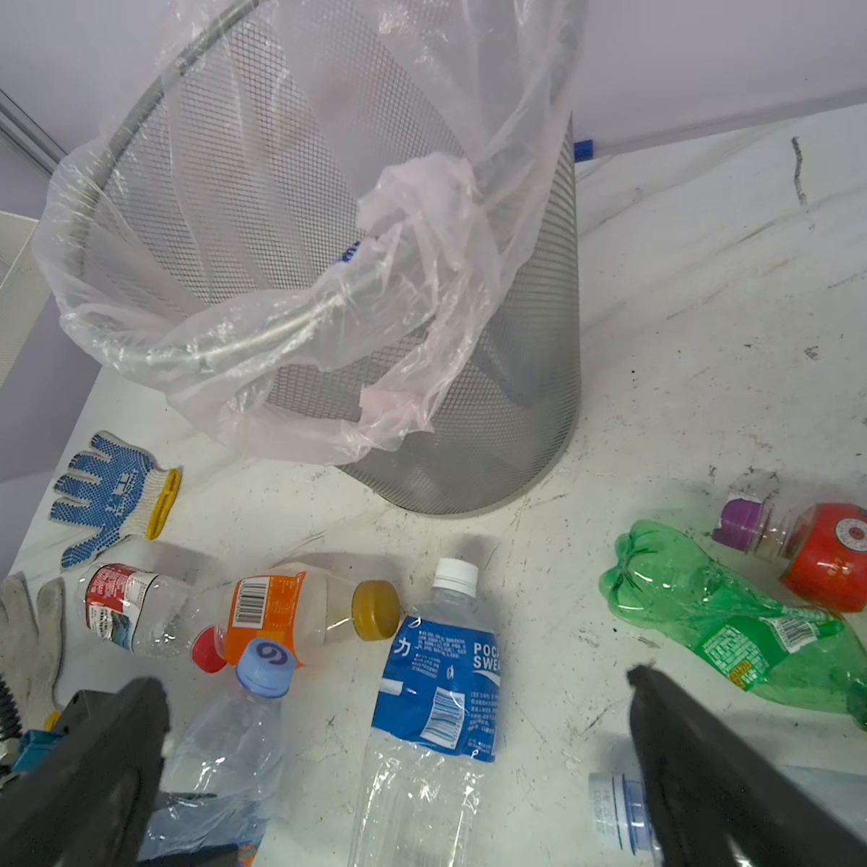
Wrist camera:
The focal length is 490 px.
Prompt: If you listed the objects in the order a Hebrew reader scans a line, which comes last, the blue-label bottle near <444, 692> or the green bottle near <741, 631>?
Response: The blue-label bottle.

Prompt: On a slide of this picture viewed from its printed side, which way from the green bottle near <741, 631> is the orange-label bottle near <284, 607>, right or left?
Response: Left.

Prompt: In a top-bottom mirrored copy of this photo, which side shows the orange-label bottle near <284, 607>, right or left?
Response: Left.

